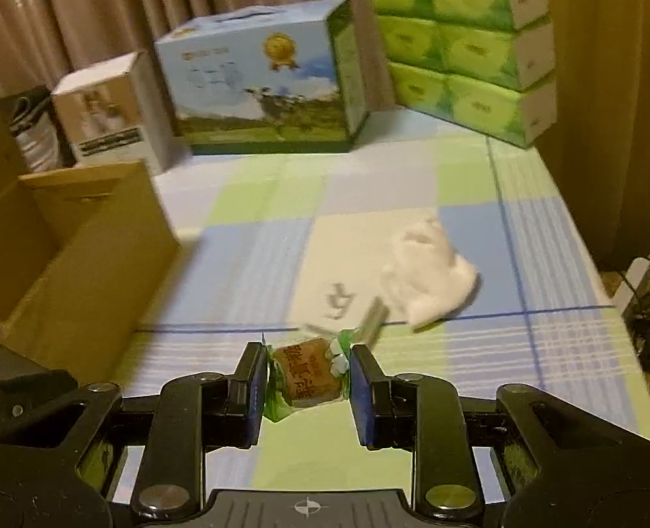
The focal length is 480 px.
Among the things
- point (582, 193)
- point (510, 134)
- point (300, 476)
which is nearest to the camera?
point (300, 476)

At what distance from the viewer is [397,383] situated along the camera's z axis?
4.08 inches

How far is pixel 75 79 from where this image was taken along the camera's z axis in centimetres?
66.4

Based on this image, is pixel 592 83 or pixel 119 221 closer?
pixel 119 221

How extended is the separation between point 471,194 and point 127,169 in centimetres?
40.3

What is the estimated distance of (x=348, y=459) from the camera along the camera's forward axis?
347mm

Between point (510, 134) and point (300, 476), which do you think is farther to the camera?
point (510, 134)

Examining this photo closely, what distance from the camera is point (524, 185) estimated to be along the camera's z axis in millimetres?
561

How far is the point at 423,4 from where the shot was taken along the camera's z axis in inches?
23.62

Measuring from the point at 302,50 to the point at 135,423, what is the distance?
0.603 m

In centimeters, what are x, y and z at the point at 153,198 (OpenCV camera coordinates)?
(-19.5, -7.3, 52.9)

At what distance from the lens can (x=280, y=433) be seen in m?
0.376

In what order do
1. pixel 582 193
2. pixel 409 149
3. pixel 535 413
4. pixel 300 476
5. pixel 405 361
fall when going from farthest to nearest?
pixel 582 193 > pixel 409 149 > pixel 405 361 > pixel 300 476 > pixel 535 413

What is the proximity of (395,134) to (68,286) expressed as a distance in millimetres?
512

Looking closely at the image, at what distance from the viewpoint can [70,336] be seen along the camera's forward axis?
0.388 meters

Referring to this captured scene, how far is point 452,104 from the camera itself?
680 mm

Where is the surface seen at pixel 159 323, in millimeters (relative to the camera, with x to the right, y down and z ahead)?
(-175, 65, 495)

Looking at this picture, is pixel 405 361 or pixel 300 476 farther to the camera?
pixel 405 361

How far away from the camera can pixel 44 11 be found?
1.367 metres

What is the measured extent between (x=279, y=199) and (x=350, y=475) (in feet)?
1.283

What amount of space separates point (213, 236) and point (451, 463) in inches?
21.92

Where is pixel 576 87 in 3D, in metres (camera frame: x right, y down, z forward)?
(0.427, -0.291, 0.708)

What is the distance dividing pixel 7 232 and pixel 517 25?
2.274 feet
